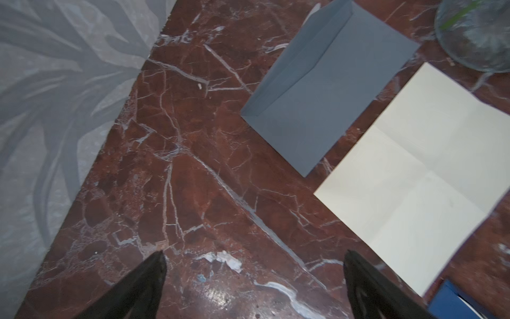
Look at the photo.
For the fingers to line up with the paper at column 418, row 183, the hand should shift 18.4 centimeters to the right.
Ignoring sideways offset, the paper at column 418, row 183 is ahead of the fingertips along the gripper's axis by 10.3 centimeters.
